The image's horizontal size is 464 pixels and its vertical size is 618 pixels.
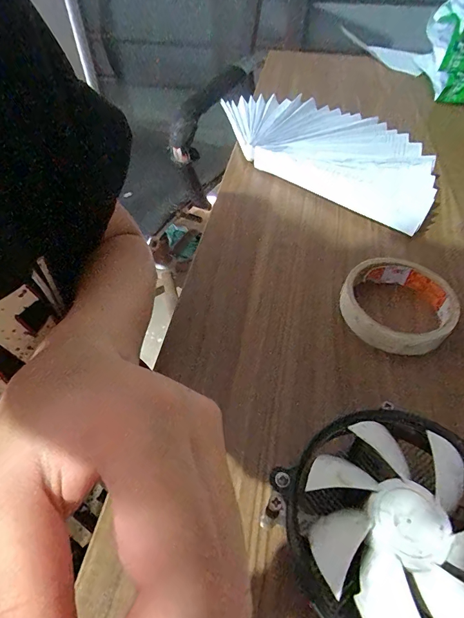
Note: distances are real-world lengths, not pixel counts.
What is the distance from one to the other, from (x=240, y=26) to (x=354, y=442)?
39.79 inches

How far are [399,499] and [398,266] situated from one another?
8.34 inches

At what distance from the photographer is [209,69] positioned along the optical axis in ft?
3.039

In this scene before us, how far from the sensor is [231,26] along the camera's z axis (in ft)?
2.906

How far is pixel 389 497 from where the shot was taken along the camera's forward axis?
151 millimetres

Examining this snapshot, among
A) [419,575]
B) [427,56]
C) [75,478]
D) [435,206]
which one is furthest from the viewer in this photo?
[427,56]

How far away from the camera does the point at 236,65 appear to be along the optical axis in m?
0.828

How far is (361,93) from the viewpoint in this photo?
31.33 inches

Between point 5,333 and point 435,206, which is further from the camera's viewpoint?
point 435,206

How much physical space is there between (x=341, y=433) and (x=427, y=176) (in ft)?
1.148

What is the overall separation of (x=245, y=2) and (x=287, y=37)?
42.3cm

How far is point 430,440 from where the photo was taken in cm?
16.6

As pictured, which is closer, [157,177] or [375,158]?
[375,158]

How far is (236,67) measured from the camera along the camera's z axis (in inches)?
32.59

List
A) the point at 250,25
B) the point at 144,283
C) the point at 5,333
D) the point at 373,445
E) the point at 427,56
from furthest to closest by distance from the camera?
the point at 250,25
the point at 427,56
the point at 144,283
the point at 5,333
the point at 373,445

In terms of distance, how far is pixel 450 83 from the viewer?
62.8 centimetres

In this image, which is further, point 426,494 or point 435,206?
point 435,206

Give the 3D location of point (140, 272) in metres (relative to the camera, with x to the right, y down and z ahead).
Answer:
(-0.077, -0.030, 0.301)

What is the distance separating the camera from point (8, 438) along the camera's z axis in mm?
102

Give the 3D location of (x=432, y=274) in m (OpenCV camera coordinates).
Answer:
(0.169, -0.029, 0.305)

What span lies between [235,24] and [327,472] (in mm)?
1045

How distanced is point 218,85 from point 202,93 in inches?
3.71

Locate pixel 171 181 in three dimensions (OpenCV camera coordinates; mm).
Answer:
(-122, -255, 721)
